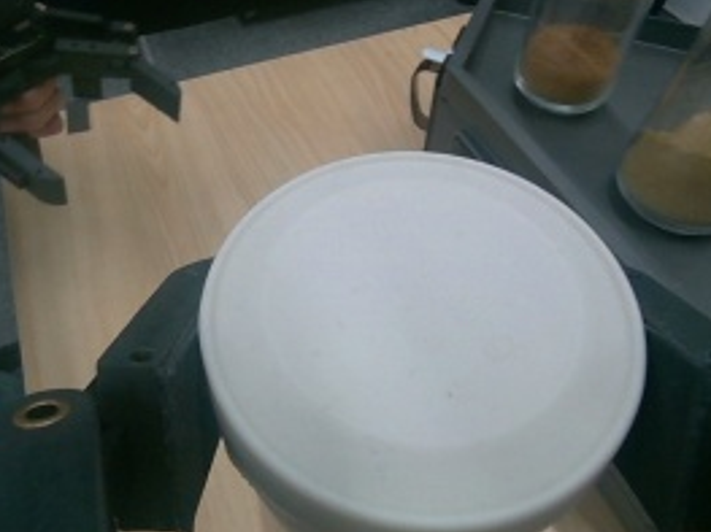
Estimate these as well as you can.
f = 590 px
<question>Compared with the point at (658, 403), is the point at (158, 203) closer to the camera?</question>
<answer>No</answer>
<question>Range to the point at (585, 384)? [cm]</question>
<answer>7.2 cm</answer>
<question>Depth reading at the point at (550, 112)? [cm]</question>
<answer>36.8 cm</answer>
